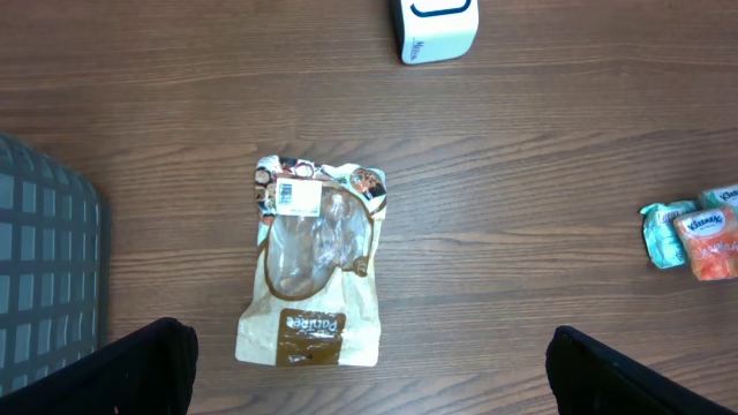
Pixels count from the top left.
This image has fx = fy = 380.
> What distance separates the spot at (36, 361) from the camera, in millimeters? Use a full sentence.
The distance between the lens and the spot at (36, 361) is 289 mm.
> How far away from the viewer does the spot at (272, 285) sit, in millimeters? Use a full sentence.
The spot at (272, 285) has a depth from the camera of 412 mm.
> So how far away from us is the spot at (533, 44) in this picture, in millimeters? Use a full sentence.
The photo places the spot at (533, 44) at a depth of 495 mm.
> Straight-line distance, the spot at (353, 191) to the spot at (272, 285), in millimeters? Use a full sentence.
The segment joining the spot at (353, 191) and the spot at (272, 285) has a length of 137 mm.
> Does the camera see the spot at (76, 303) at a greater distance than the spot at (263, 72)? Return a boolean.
false
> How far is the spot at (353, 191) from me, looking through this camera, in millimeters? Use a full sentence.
Seen from the camera, the spot at (353, 191) lies at a depth of 429 mm.
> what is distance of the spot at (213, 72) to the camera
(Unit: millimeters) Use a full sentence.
In this image, the depth of the spot at (213, 72) is roughly 455 mm.
